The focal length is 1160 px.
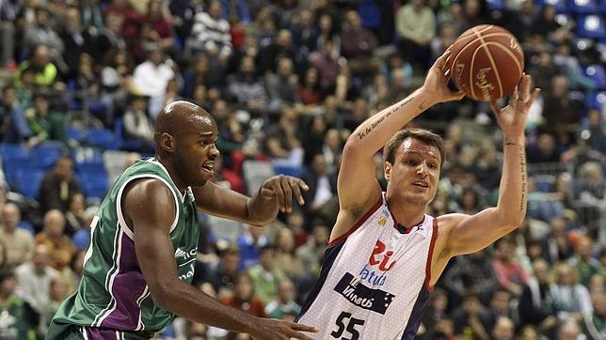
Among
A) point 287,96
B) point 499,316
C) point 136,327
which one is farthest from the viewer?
point 287,96

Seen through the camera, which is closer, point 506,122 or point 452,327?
point 506,122

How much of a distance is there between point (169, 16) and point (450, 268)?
5.90 m

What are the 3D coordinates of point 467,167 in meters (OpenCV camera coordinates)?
(2.29, -0.03, 16.16)

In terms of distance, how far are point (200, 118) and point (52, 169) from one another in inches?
320

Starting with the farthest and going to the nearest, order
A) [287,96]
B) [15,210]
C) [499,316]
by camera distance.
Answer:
[287,96]
[499,316]
[15,210]

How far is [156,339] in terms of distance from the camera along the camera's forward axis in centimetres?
1120

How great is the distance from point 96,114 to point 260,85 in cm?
272

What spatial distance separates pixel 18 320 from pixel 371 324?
218 inches

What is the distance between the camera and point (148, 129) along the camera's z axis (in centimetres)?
1472

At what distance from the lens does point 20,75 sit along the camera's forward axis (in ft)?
47.2

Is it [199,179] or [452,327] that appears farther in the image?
[452,327]

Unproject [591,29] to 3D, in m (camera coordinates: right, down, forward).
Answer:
(5.51, -2.69, 22.08)

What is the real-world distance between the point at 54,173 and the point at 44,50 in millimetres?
2346

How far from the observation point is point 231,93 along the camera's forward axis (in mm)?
16328

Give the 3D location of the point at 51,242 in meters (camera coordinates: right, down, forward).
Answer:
(-2.57, 0.74, 11.81)

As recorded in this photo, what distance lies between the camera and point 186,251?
5.56 m

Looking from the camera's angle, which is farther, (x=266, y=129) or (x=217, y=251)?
(x=266, y=129)

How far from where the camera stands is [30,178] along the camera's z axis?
1346cm

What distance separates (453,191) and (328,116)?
7.04 feet

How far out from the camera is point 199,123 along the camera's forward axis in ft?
17.8

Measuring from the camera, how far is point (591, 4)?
22312 millimetres

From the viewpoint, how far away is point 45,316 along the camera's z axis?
10906 millimetres
